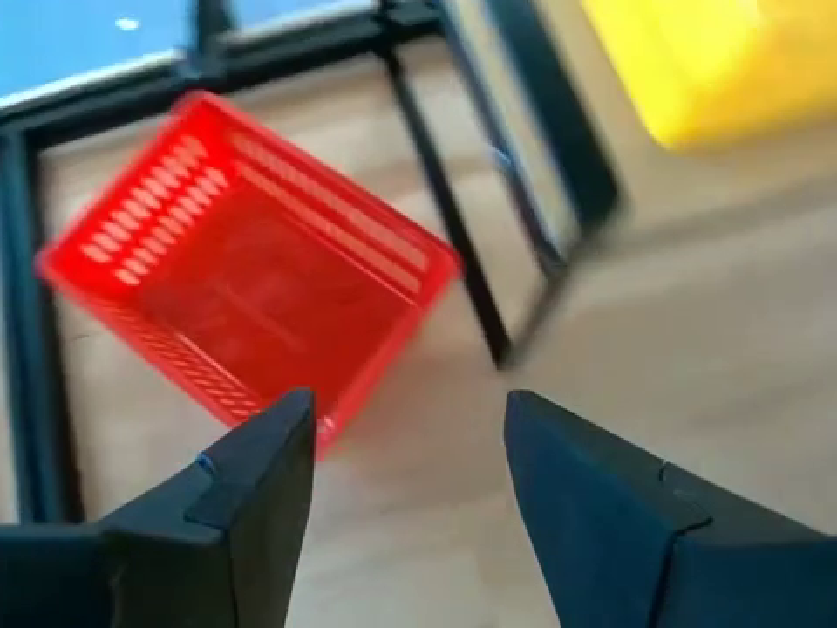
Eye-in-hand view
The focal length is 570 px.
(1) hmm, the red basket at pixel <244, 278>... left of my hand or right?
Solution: Left
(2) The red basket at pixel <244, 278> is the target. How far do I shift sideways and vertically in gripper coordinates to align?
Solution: 7.7 centimetres to the left, 2.7 centimetres down
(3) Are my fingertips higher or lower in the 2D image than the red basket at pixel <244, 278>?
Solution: Lower
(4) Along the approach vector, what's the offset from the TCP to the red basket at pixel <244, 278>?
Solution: 19.4 centimetres
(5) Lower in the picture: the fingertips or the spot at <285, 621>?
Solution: The spot at <285, 621>
